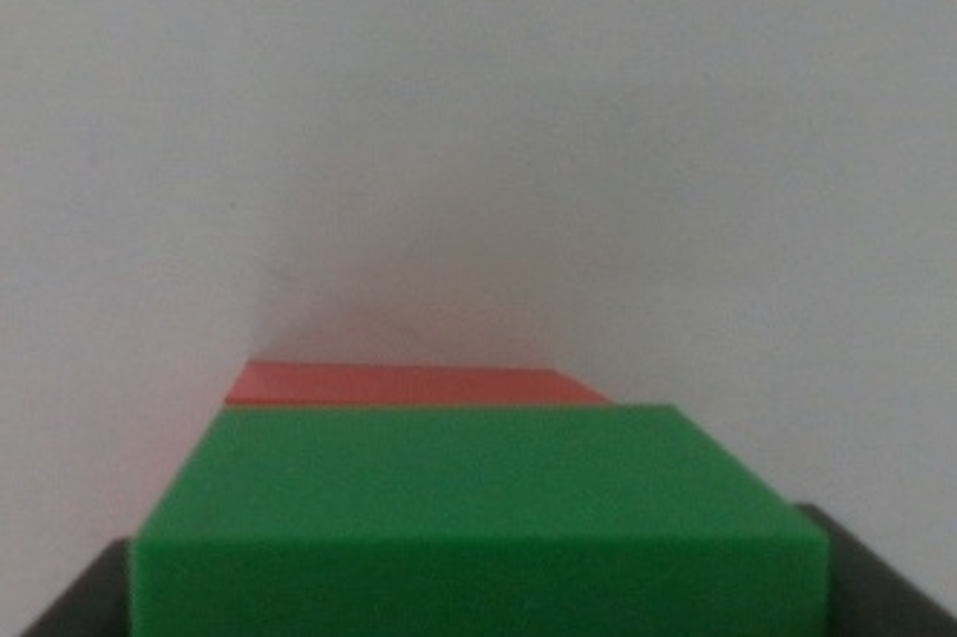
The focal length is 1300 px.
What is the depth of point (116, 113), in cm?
19.7
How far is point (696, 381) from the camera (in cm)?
20.7
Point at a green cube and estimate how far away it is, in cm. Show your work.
Pixel: (479, 600)
Edges: (134, 609), (822, 609)
Size in the image = 822 - 134 = 688 px
Actual size: about 5.2 cm
Depth = focal length * actual size / size in the image = 1300 * 5.2 / 688 = 9.8 cm
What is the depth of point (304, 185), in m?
0.200
